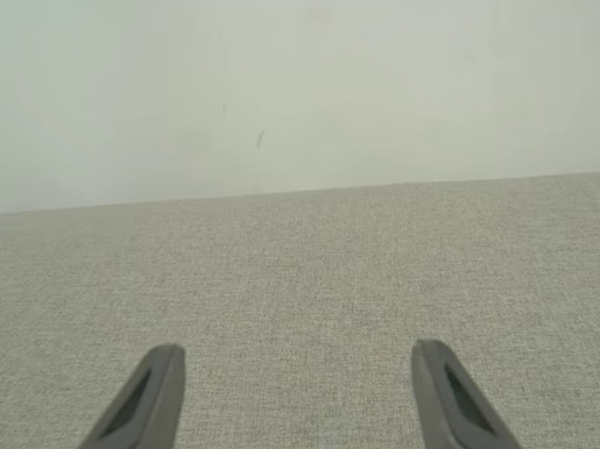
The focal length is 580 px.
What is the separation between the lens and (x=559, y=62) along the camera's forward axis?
1.898 feet

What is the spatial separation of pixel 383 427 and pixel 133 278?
194 mm

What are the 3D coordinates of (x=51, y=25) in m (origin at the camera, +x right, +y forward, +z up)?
(-0.251, 0.630, 0.198)

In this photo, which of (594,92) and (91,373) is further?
(594,92)

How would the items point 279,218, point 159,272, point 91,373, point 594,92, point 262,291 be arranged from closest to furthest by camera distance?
point 91,373 < point 262,291 < point 159,272 < point 279,218 < point 594,92

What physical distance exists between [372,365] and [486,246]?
129 mm

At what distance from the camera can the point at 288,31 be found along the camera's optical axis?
23.75 inches

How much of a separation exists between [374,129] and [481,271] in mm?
337

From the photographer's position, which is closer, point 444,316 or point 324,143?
point 444,316

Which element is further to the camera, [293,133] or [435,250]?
[293,133]

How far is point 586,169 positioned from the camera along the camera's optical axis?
610mm

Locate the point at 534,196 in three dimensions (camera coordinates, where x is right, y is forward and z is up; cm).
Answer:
(17.0, 41.6, 2.0)

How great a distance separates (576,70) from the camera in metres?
0.58

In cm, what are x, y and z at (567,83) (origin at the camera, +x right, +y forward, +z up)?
(26.4, 58.4, 13.7)

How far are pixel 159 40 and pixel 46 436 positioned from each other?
0.47m

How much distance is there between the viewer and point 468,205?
0.41 m

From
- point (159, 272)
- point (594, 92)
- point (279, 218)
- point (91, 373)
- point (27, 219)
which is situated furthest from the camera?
point (594, 92)

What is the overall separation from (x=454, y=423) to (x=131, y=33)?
0.61 m

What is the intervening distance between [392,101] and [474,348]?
1.323ft

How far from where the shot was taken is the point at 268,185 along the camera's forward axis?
668 millimetres

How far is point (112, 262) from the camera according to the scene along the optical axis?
37.5cm

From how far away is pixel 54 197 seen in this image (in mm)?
706

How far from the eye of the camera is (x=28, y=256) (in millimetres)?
400
